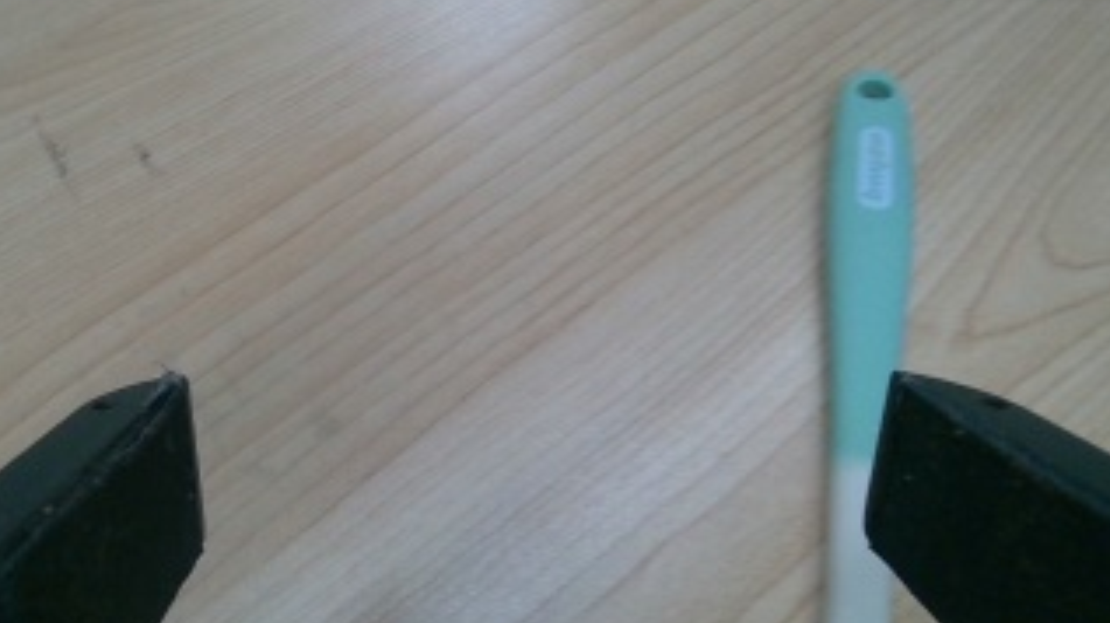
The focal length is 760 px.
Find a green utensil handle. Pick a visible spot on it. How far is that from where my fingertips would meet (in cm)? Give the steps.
Where the fingertips would meet: at (521, 408), depth ≈ 11.2 cm
Green utensil handle: at (870, 176), depth ≈ 16.3 cm
Ahead = object depth - fingertip depth = 16.3 - 11.2 = 5.1 cm
Right of the fingertips ≈ 8.1 cm
Down from the fingertips ≈ -4.7 cm
Distance = sqrt(ahead^2 + right^2 + down^2) = sqrt(5.1^2 + 8.1^2 + (-4.7)^2) = 10.7 cm
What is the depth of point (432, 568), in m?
0.141
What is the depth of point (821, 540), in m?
0.136
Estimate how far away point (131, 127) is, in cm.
20.9
